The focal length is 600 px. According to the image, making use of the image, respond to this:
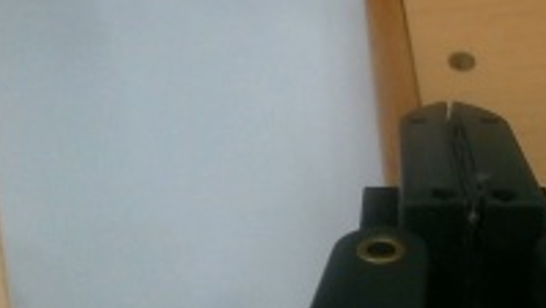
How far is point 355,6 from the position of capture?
179 millimetres

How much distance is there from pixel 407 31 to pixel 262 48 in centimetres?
5.1

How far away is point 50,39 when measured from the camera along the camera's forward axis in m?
0.189

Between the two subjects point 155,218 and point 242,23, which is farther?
point 242,23

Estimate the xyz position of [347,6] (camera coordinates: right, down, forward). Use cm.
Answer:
(2.3, -4.5, 18.0)

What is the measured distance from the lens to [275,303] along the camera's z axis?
5.12 inches

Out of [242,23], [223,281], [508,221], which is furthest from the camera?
[242,23]

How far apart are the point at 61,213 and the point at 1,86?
0.049 m

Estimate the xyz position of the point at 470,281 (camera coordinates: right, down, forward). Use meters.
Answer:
(0.024, 0.016, 0.070)

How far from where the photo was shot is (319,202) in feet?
0.466

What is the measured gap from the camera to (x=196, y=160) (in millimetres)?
155

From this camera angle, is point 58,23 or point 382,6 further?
point 58,23

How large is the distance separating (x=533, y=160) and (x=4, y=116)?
0.448 ft

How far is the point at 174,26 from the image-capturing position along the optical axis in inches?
7.30

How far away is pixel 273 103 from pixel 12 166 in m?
0.066

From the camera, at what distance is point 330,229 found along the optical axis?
138 millimetres

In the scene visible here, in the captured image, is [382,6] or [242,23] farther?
[242,23]

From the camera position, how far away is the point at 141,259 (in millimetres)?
142

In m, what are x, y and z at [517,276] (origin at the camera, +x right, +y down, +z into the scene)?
(0.029, 0.015, 0.068)

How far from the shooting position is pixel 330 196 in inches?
5.62

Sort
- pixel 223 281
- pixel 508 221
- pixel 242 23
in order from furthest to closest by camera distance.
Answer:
pixel 242 23 > pixel 223 281 > pixel 508 221

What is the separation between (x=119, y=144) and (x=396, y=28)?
0.076 metres

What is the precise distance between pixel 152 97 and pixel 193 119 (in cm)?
1.5
